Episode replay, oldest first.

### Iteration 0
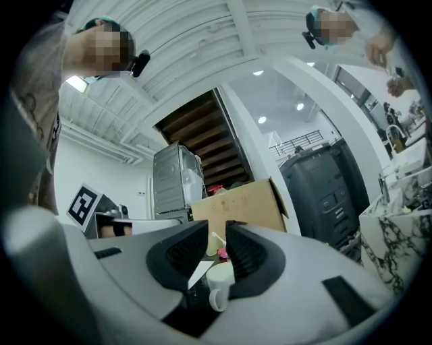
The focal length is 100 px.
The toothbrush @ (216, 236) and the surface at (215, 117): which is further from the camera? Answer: The surface at (215, 117) is further away.

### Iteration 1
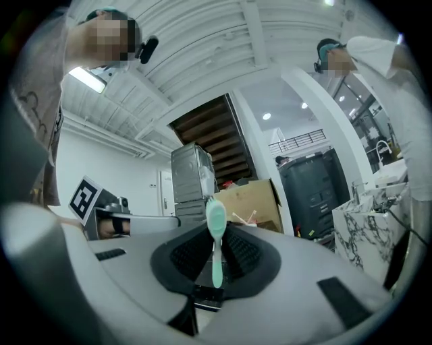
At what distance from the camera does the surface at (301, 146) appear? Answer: It's roughly 15.8 feet from the lens.
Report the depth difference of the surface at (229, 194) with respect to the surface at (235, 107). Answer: About -3.2 feet.
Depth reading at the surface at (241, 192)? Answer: Somewhere near 2.7 feet.
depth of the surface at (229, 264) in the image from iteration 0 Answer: It's 0.6 feet away.
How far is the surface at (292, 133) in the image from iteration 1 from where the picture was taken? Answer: Maybe 18.2 feet.
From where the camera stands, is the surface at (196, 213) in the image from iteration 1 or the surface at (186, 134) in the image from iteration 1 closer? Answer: Going with the surface at (196, 213) in the image from iteration 1.
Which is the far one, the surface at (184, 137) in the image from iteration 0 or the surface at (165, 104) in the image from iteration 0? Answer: The surface at (184, 137) in the image from iteration 0, it's more distant.
